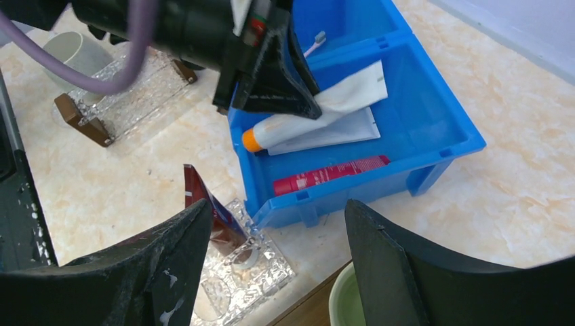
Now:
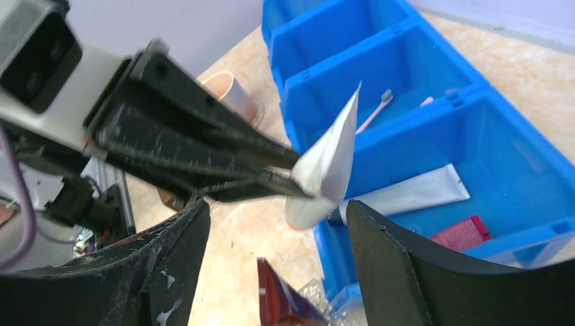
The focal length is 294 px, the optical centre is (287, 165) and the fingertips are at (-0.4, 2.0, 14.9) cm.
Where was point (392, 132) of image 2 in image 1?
[323, 64]
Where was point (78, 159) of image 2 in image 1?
out of view
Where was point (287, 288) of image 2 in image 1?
[215, 201]
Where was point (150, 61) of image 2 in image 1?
out of view
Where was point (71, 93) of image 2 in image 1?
out of view
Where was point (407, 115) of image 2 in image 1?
[339, 50]
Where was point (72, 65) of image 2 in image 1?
out of view
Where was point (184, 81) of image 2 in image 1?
out of view
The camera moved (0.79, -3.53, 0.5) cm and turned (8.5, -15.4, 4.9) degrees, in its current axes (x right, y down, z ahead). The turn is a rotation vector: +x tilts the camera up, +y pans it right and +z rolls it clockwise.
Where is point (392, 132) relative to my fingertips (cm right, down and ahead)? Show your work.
Match in image 1: (323, 64)
Lens distortion: small
Without the rotation = (323, 64) rotated by (-8.5, 15.4, -4.9) degrees = (397, 100)
Parallax in y = 100 - 132 = -32 px
Pixels from centre = 100 - 165 = -65 px
Depth = (focal length * move down - pixels from centre * move ahead) / parallax = (294 * (-3.53) - (-65) * 0.5) / (-32) = (-1037.82 - (-32.5)) / (-32) = -1005.32 / (-32) = 31.4 cm
Right of the camera = (x - centre x) * depth / focal length = (392 - 287) * 31.4 / 294 = 11.2 cm
Down from the camera = (y - centre y) * depth / focal length = (132 - 165) * 31.4 / 294 = -3.5 cm
Offset = (right, down, depth) - fingertips = (11.2, -3.5, 31.4) - (-0.4, 2.0, 14.9) = (11.6, -5.5, 16.5) cm
Is that point where the fingertips would close? no
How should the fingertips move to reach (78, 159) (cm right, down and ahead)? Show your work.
Match in image 1: out of view, so can't triangulate
Depth: about 25.9 cm
Right of the camera: about -18.7 cm
Down from the camera: about -0.5 cm
Offset = (right, down, depth) - fingertips = (-18.7, -0.5, 25.9) - (-0.4, 2.0, 14.9) = (-18.3, -2.5, 11.0) cm
Is that point where the fingertips would close? no
